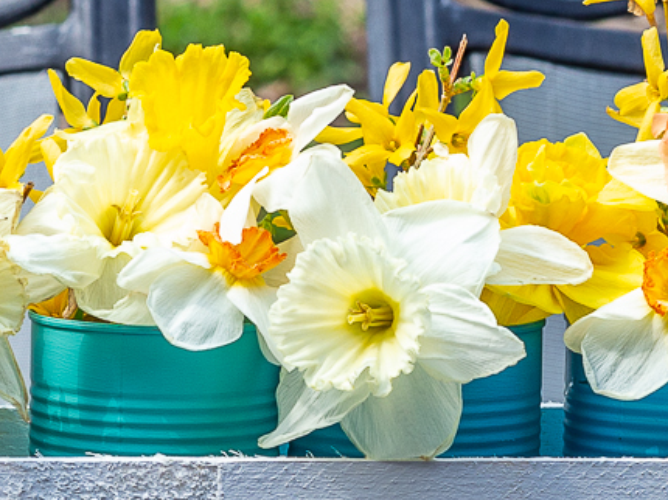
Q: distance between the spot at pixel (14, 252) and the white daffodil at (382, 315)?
10.9 cm
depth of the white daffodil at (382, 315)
84.1 cm
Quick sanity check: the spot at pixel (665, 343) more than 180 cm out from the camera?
no
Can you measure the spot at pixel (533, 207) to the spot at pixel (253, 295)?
9.3 cm
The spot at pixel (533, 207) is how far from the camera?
88.7 cm
